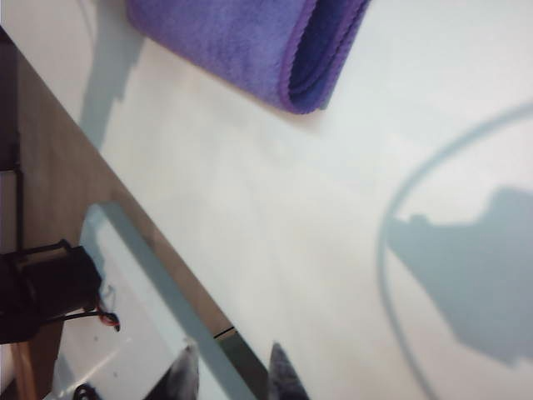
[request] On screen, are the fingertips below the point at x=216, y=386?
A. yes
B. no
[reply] B. no
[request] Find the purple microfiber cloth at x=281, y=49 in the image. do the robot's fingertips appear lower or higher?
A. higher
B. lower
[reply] B. lower
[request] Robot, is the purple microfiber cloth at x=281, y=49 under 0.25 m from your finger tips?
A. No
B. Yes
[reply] B. Yes
